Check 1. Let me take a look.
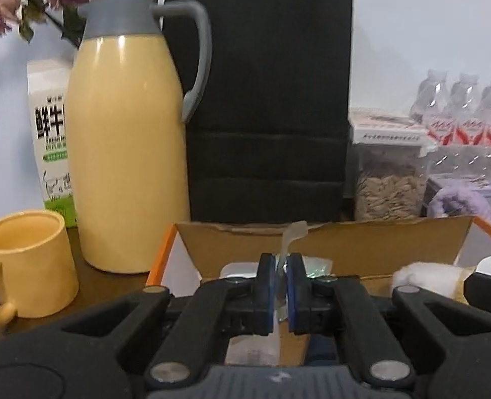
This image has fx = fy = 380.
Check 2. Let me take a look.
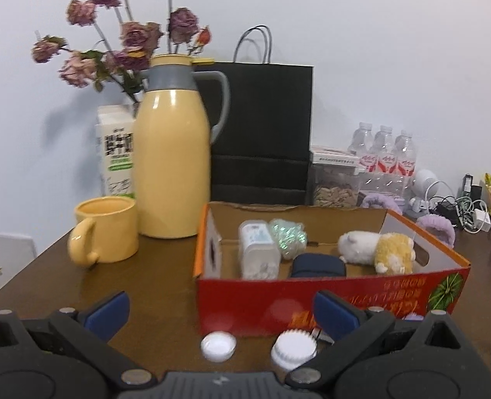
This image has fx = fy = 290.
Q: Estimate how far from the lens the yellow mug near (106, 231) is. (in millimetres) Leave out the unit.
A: 368
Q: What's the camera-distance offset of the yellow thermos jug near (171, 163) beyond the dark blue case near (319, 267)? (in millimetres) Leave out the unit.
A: 100
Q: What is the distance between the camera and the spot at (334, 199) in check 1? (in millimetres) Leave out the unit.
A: 507
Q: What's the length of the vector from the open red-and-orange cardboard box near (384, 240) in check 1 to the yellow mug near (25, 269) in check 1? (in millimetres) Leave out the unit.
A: 354
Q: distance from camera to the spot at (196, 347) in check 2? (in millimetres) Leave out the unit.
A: 242
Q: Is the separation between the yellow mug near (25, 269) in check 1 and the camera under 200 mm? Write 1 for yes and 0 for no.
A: 0
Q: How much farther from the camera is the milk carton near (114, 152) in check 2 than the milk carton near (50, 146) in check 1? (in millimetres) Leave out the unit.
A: 75
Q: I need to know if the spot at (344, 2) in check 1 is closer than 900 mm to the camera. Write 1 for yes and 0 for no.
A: 1
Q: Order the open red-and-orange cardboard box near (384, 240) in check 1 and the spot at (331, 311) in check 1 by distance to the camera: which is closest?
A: spot at (331, 311) in check 1
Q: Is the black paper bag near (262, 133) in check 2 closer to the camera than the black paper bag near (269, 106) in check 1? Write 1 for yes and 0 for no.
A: 0
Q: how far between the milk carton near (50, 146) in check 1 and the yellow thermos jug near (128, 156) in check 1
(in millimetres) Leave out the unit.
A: 169
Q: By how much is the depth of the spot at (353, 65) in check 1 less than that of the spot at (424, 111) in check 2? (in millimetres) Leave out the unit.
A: 123
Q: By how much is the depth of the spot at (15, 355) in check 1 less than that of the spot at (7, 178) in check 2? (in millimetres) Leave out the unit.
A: 641
